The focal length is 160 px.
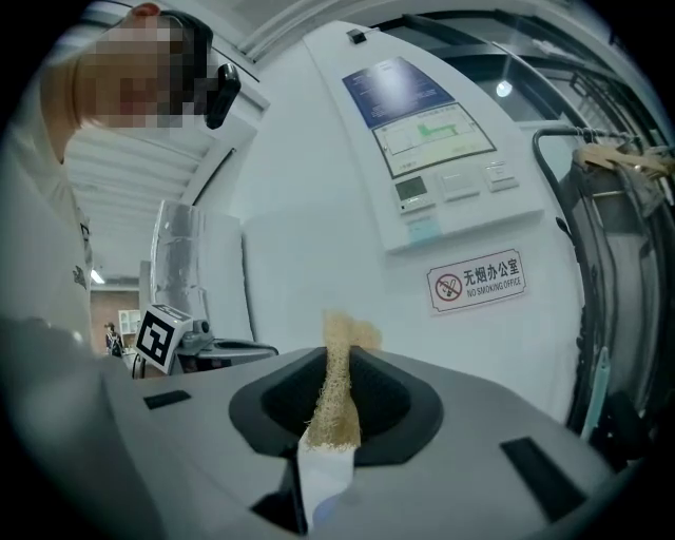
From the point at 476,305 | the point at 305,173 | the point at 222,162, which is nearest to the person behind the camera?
the point at 476,305

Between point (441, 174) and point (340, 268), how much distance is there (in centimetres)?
36.3

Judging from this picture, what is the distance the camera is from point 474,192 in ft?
0.887

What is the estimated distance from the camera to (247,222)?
0.696m

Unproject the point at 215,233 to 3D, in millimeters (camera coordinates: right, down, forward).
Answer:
(-509, -148, 553)

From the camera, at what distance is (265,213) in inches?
24.99

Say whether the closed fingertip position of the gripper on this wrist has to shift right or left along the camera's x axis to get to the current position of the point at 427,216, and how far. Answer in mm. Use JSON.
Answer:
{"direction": "right", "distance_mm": 207}

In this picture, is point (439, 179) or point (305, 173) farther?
point (305, 173)

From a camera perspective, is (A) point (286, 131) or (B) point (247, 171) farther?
(B) point (247, 171)

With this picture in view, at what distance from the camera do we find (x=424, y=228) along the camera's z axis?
1.075 ft

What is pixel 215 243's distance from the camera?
549mm

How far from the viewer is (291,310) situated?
1.762 ft

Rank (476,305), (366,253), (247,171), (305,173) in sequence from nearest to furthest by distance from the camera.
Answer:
1. (476,305)
2. (366,253)
3. (305,173)
4. (247,171)

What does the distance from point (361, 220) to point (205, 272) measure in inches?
23.07

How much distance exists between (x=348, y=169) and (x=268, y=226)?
0.386m

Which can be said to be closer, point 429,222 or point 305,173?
point 429,222

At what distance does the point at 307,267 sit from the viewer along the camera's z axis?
51.9 cm

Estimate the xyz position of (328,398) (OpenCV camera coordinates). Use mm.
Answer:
(-8, 91, 94)

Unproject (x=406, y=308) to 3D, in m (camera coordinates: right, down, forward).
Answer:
(0.170, 0.099, 0.379)

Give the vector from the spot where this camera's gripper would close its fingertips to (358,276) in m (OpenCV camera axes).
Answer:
(0.060, -0.032, 0.336)

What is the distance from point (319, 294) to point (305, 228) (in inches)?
9.10

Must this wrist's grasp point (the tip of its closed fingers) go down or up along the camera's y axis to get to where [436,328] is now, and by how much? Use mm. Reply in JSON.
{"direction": "down", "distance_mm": 91}

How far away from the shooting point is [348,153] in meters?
0.473

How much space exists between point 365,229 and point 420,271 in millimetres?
187

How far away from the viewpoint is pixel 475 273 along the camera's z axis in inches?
11.98

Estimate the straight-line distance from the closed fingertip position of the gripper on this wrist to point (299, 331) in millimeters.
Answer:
461

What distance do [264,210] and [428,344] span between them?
771 millimetres
